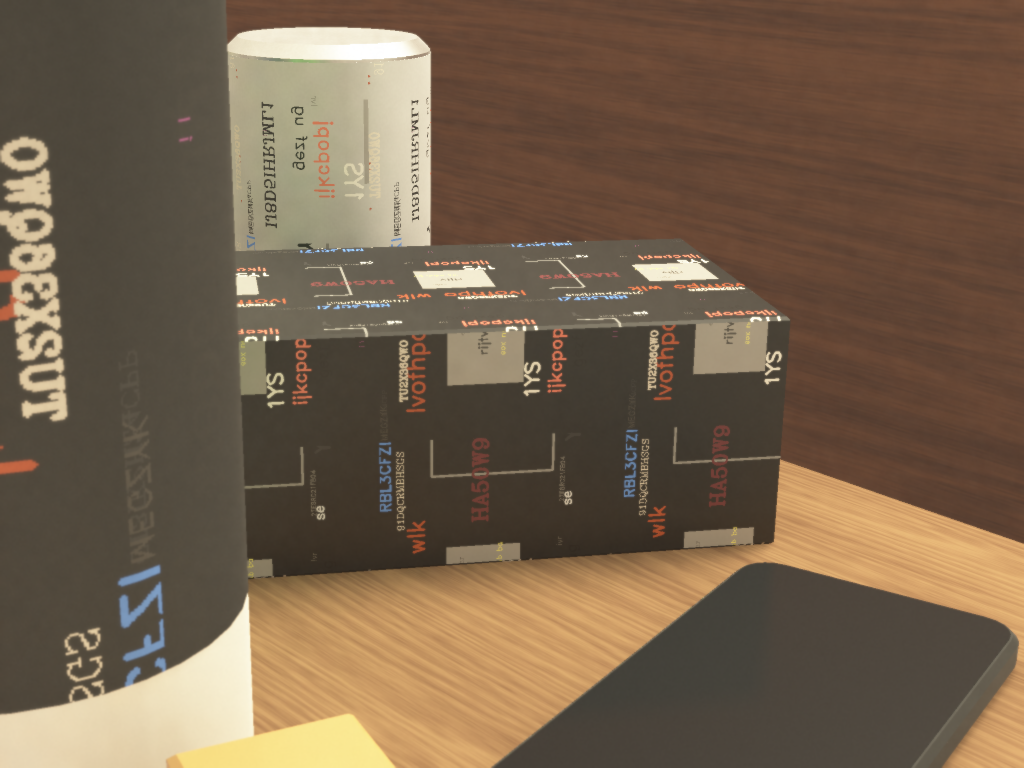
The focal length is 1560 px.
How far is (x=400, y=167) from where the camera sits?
494 mm

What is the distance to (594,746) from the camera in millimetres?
309

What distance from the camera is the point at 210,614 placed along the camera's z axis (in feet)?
0.91

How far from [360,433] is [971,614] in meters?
0.15

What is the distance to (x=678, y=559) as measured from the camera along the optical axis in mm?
415

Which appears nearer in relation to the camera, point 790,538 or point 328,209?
point 790,538

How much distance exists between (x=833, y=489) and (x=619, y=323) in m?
0.11

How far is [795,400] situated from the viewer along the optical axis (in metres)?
0.87

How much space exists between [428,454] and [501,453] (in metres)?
0.02

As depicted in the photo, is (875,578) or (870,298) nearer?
(875,578)

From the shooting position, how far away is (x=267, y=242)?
1.626ft

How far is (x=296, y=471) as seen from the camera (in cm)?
39.1

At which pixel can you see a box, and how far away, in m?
[503, 404], 0.397 m

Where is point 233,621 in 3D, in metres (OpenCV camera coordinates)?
(-0.051, 0.044, 0.288)

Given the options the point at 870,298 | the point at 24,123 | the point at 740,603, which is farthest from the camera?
the point at 870,298

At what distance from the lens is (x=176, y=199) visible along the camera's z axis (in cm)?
25.2

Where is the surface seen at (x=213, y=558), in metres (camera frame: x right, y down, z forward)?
(-0.053, 0.031, 0.277)
